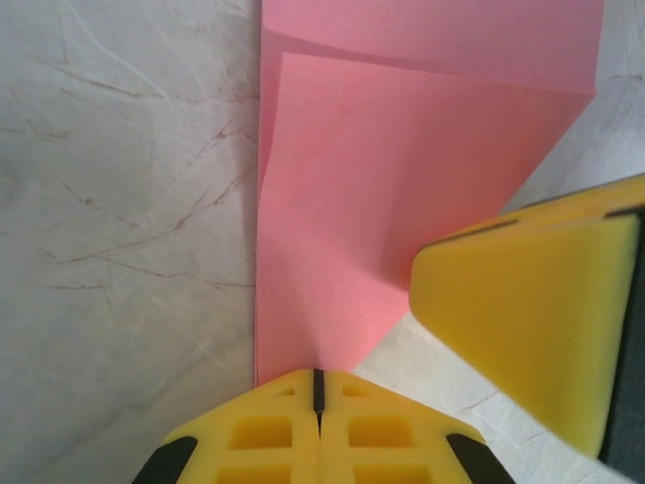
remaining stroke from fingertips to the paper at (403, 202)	0.9 in
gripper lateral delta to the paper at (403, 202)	0.8 in right
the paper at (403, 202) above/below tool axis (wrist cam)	1.6 in up
